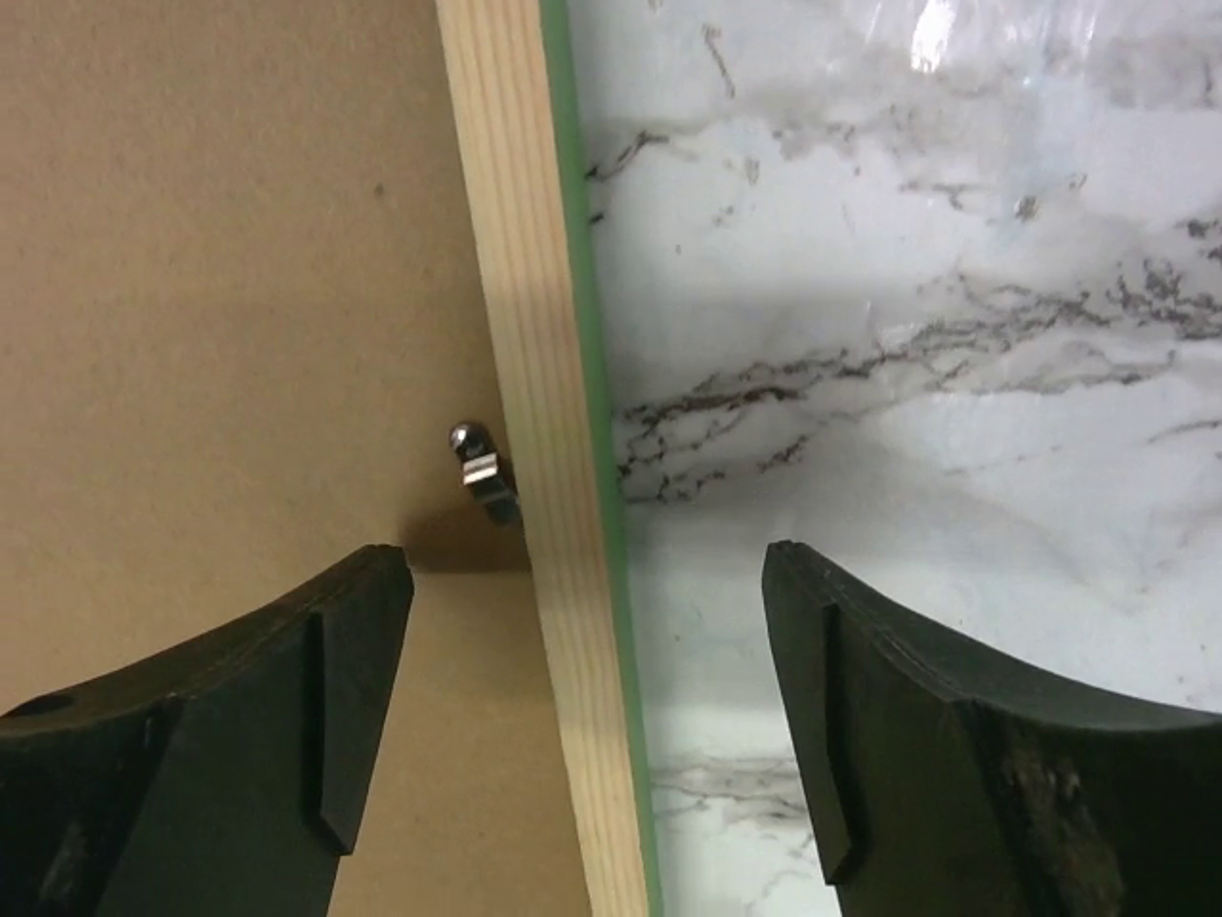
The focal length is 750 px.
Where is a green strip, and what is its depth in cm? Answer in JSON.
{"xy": [558, 48], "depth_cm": 11.2}
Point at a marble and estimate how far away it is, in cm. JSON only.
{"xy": [909, 262], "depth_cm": 13.0}
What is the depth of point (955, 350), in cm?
13.6
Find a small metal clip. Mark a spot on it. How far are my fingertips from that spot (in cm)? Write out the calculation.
Where the fingertips would meet: pixel (585, 562), depth: about 14.9 cm
Small metal clip: pixel (489, 482), depth: about 15.2 cm
Ahead = object depth - fingertip depth = 15.2 - 14.9 = 0.3 cm
Right of the fingertips: about -1.9 cm
Down from the fingertips: about -1.6 cm
Straight-line distance = sqrt(ahead^2 + right^2 + down^2) = sqrt(0.3^2 + (-1.9)^2 + (-1.6)^2) = 2.5 cm
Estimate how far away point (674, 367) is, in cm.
14.4
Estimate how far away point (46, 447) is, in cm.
16.0
